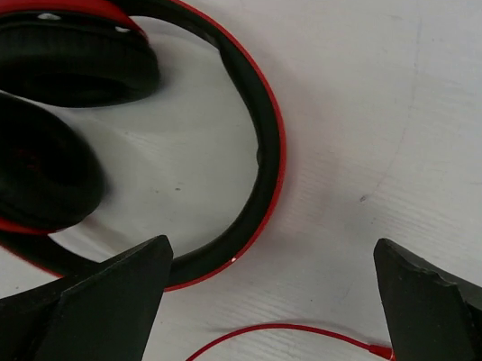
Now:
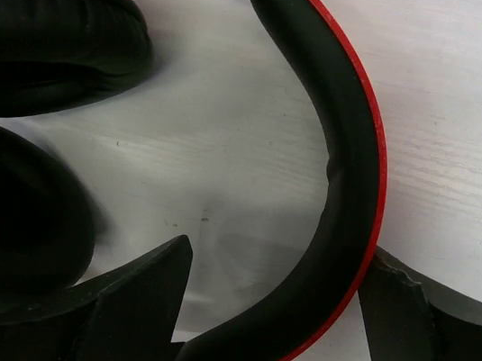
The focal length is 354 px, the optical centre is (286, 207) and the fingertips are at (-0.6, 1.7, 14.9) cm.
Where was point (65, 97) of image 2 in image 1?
[100, 98]
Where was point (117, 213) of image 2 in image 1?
[120, 181]
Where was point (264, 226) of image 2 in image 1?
[215, 196]
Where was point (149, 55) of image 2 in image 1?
[157, 79]
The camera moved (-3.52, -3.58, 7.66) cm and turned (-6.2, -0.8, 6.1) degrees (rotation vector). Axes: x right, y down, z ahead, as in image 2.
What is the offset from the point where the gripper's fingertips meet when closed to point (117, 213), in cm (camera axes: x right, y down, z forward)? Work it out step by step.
Match in image 1: (120, 181)
Lens distortion: small
Without the rotation = (120, 181) rotated by (6.2, 0.8, -6.1) degrees = (120, 160)
Disparity in y = 160 - 213 = -53 px
Pixels from centre = 160 - 207 = -47 px
Depth = (focal length * move down - pixels from centre * move ahead) / disparity = (354 * (-3.58) - (-47) * 7.66) / (-53) = (-1267.32 - (-360.02)) / (-53) = -907.3 / (-53) = 17.1 cm
Right of the camera = (x - centre x) * depth / focal length = (117 - 286) * 17.1 / 354 = -8.2 cm
Down from the camera = (y - centre y) * depth / focal length = (213 - 207) * 17.1 / 354 = 0.3 cm
From the fingertips = (right, down, depth) - fingertips = (-8.2, 0.3, 17.1) - (-0.6, 1.7, 14.9) = (-7.6, -1.4, 2.2) cm
Between the fingers? no
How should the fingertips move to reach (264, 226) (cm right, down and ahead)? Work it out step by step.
Match in image 1: (215, 196)
Lens distortion: small
Without the rotation = (215, 196) rotated by (6.2, 0.8, -6.1) degrees = (217, 165)
Disparity in y = 165 - 226 = -61 px
Pixels from centre = 165 - 207 = -42 px
Depth = (focal length * move down - pixels from centre * move ahead) / disparity = (354 * (-3.58) - (-42) * 7.66) / (-61) = (-1267.32 - (-321.72)) / (-61) = -945.6 / (-61) = 15.5 cm
Right of the camera = (x - centre x) * depth / focal length = (264 - 286) * 15.5 / 354 = -1.0 cm
Down from the camera = (y - centre y) * depth / focal length = (226 - 207) * 15.5 / 354 = 0.8 cm
From the fingertips = (right, down, depth) - fingertips = (-1.0, 0.8, 15.5) - (-0.6, 1.7, 14.9) = (-0.4, -0.9, 0.6) cm
Between the fingers? maybe
